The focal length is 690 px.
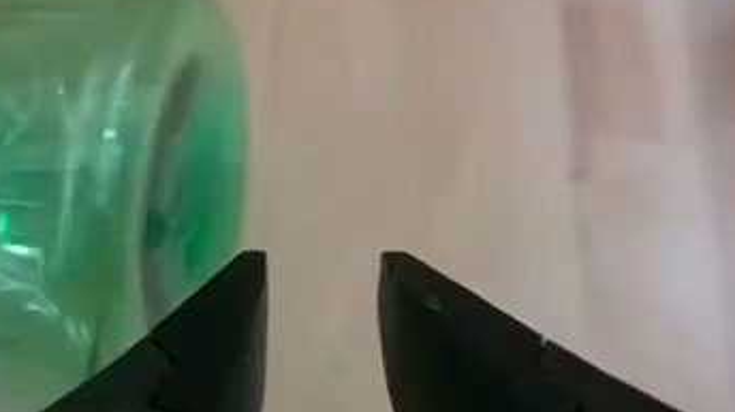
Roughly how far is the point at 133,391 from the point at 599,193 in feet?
0.66

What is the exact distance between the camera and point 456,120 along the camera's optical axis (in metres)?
0.23

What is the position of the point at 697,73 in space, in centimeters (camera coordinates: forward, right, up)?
(26.3, 11.5, 4.8)

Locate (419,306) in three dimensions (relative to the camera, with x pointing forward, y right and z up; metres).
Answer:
(0.086, 0.006, -0.012)

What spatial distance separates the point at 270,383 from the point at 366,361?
0.03m

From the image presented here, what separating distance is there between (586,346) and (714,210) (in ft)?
0.23

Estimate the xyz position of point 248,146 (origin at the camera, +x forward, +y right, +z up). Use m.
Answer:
(0.204, -0.036, 0.018)

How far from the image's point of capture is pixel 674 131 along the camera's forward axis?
254 mm

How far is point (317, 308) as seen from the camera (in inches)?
7.89

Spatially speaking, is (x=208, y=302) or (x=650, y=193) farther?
(x=650, y=193)

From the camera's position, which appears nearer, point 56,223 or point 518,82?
point 56,223

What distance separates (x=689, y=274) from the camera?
242 millimetres

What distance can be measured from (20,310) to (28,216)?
0.061ft

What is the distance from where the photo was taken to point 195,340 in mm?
74

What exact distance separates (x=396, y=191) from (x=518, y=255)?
0.04m

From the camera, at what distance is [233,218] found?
0.628 feet

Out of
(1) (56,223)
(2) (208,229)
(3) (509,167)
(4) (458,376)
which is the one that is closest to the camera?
(4) (458,376)

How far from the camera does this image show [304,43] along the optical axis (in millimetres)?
218

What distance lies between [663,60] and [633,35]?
0.54 inches

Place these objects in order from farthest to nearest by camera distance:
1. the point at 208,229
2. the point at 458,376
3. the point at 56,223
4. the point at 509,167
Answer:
the point at 509,167 > the point at 208,229 > the point at 56,223 > the point at 458,376

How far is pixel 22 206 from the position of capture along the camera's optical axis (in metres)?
0.12

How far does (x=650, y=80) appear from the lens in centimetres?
25.6

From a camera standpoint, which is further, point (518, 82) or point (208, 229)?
point (518, 82)
